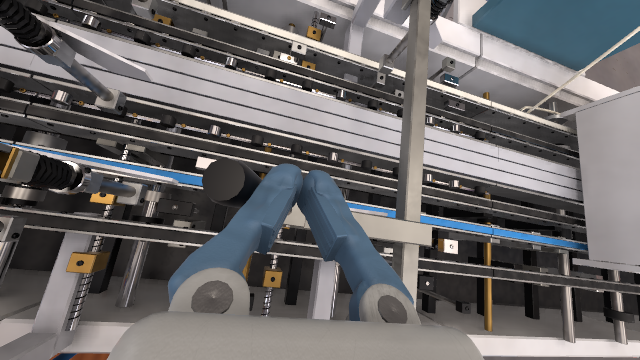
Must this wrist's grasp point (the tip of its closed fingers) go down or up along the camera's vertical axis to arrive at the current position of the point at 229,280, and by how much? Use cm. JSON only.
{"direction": "down", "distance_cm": 2.5}

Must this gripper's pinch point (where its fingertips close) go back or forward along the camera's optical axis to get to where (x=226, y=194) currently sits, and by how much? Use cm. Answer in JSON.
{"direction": "back", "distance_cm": 3.3}

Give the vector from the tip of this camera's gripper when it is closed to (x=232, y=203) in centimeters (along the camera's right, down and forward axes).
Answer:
(-2.4, 0.7, -3.0)

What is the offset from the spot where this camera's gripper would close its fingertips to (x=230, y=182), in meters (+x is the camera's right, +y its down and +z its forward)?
(-0.024, -0.001, -0.032)

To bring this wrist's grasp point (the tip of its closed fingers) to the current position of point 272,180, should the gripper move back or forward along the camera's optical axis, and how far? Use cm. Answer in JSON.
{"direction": "back", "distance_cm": 2.0}

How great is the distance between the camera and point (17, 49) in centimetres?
47.0

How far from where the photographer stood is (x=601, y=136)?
2.621 ft

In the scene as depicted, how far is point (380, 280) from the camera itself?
8.0 centimetres

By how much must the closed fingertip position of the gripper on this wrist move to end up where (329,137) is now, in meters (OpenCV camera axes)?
(0.035, -0.113, 0.492)

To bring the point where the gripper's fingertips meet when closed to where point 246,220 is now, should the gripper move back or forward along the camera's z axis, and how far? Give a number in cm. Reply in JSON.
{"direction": "back", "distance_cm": 4.0}

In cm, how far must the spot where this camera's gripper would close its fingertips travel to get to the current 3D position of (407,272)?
28.7

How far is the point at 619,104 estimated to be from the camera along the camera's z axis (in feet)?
2.531

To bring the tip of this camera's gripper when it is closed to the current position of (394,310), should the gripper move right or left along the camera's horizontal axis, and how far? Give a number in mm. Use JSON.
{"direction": "right", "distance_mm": 33}

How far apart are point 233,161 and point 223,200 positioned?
0.61 inches

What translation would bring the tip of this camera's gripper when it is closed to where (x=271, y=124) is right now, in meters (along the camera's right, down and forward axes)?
(-0.108, -0.138, 0.456)

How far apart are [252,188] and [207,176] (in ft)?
0.058

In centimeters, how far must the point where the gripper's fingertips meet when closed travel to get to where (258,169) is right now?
54.9

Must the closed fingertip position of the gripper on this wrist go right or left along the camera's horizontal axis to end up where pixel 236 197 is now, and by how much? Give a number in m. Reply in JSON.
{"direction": "left", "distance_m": 0.022}

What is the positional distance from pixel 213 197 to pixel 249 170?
0.056 feet

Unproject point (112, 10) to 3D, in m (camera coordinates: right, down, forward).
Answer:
(-0.480, -0.392, 0.545)
